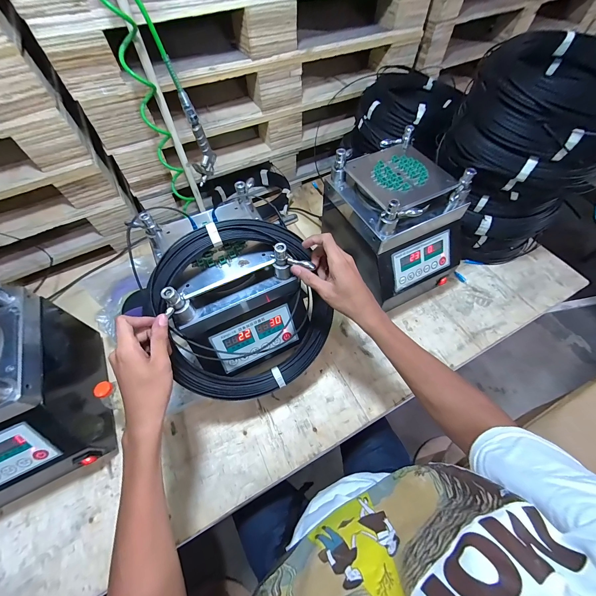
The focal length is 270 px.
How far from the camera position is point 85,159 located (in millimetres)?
698

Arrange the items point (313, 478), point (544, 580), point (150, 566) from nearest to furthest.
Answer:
point (544, 580) < point (150, 566) < point (313, 478)

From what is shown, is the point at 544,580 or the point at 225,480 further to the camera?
the point at 225,480

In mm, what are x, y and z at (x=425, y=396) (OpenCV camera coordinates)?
(185, 143, 384)

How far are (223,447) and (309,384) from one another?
0.712 ft

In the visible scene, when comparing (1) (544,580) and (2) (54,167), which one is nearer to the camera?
(1) (544,580)

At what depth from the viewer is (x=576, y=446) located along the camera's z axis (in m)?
0.676

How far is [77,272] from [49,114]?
1.348 ft

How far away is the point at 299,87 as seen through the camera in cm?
79.1

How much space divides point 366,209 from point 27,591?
0.892m

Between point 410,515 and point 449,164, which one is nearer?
point 410,515

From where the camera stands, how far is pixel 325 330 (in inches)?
20.16

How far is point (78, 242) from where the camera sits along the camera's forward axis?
2.972 ft

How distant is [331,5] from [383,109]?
0.440 meters

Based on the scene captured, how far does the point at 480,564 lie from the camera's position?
0.180 meters

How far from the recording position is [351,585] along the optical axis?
0.231m

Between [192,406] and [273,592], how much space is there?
0.353 meters

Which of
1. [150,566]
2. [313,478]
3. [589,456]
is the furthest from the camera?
[313,478]

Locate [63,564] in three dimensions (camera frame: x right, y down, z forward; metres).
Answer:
(-0.403, 0.456, 0.455)

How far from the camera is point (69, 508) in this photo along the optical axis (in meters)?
0.495

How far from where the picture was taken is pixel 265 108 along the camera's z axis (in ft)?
2.625

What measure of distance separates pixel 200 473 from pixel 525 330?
1.794 meters

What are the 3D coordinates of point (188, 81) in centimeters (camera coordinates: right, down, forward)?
(-27.2, -53.5, 65.7)
